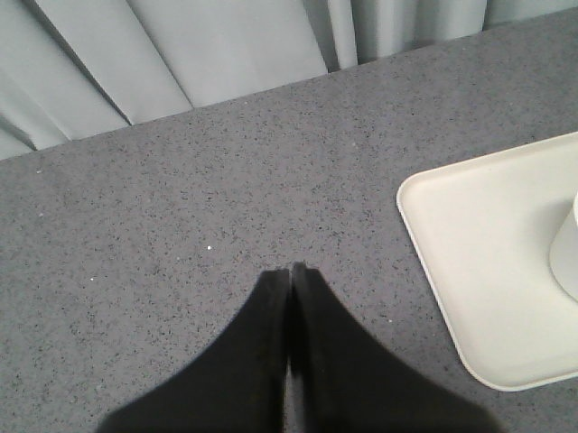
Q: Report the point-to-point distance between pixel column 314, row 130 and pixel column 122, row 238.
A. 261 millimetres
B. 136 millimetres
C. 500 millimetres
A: A. 261 millimetres
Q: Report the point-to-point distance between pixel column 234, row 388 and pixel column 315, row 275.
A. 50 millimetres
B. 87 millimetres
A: A. 50 millimetres
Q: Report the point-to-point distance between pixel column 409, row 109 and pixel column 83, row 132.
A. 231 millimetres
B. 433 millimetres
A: B. 433 millimetres
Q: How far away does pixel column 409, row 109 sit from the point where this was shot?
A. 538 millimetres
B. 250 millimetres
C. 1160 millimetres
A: A. 538 millimetres
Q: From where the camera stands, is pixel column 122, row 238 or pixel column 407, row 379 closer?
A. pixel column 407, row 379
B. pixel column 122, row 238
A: A. pixel column 407, row 379
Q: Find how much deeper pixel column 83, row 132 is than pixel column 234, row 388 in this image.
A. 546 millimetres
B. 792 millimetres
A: A. 546 millimetres
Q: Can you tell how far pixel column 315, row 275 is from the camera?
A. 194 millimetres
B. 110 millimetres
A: B. 110 millimetres
